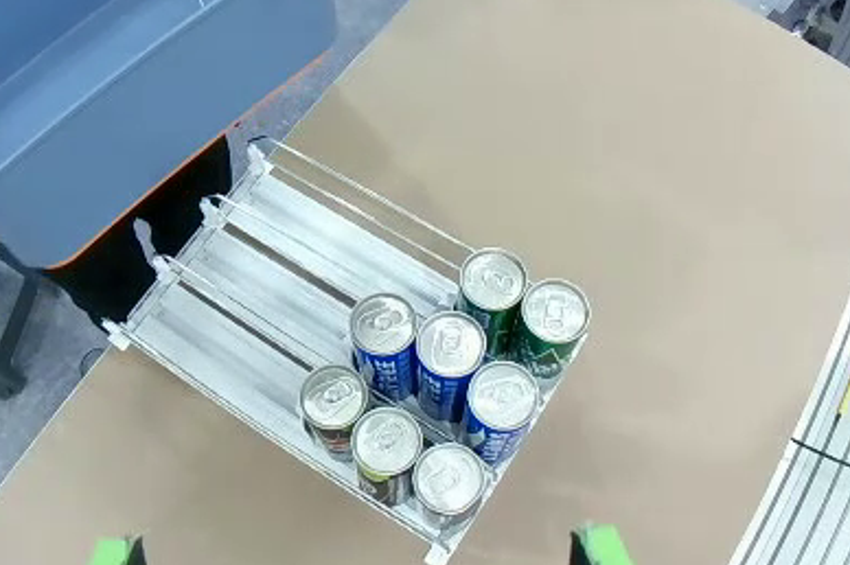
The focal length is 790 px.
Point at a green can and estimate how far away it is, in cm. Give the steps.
Location: (555, 318)
Edge pixels: (520, 310), (577, 344)
Apparent size = √((577 - 520)² + (344 - 310)²) = 66 px
Real size ≈ 4.9 cm
Distance from the camera = focal length · real size / apparent size = 790 · 4.9 / 66 = 58.7 cm
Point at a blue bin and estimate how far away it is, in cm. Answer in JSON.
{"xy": [121, 38], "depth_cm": 55.9}
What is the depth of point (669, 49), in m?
0.840
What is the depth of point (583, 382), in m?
0.699
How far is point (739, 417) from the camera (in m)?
0.675
